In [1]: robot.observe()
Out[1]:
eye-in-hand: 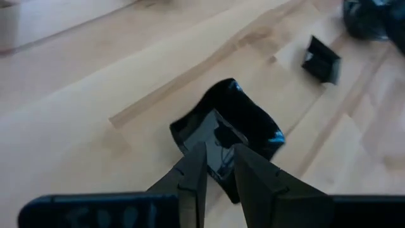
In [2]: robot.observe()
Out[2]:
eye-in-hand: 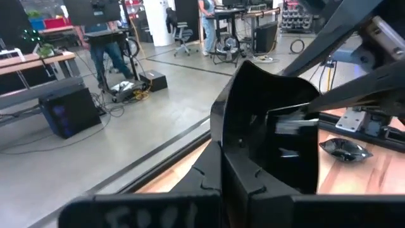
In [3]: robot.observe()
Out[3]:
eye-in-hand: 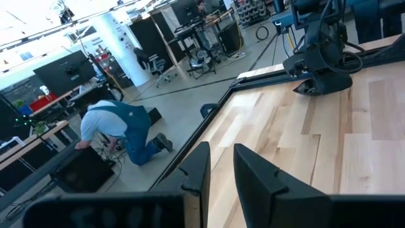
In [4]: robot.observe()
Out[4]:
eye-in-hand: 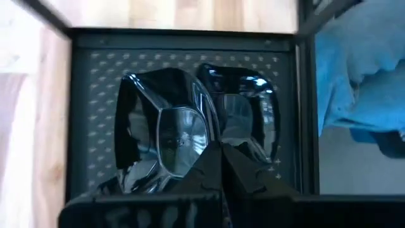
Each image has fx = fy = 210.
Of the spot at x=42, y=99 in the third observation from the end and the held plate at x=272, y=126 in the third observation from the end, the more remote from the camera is the spot at x=42, y=99 in the third observation from the end.
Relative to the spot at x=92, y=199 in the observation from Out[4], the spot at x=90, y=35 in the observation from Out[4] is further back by 17.2 centimetres.
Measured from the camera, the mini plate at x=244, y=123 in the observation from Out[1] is 21.0 centimetres away.
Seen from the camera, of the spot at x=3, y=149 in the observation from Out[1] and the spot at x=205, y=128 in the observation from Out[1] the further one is the spot at x=205, y=128 in the observation from Out[1].
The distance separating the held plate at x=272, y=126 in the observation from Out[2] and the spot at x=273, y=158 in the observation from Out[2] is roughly 2.2 centimetres.
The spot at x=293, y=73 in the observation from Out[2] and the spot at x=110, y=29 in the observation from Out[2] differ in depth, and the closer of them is the spot at x=293, y=73 in the observation from Out[2].
